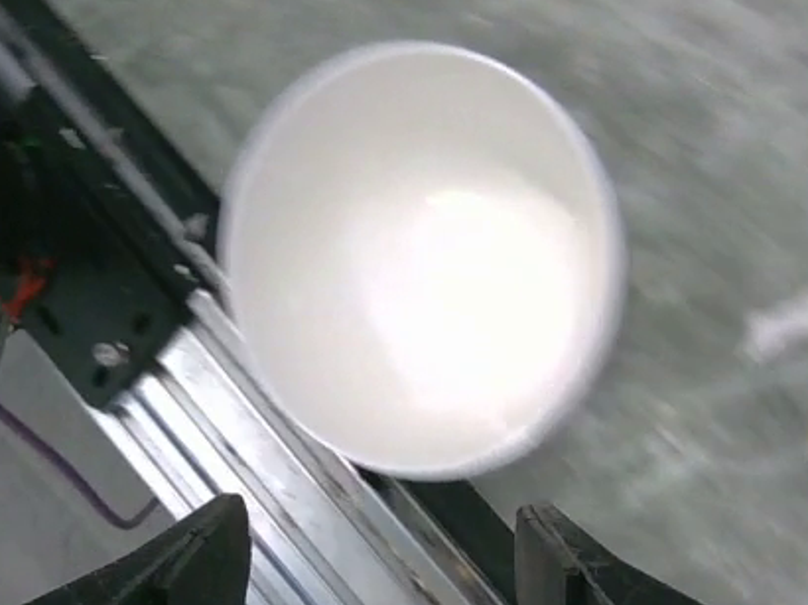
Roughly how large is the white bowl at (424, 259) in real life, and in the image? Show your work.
Real size ≈ 11.8 cm
Opposite edges: (248, 143), (596, 375)
Size in the image = √((596 − 248)² + (375 − 143)²) = 418 px
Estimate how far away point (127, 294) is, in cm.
32.1
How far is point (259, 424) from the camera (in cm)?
32.3
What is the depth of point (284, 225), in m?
0.236
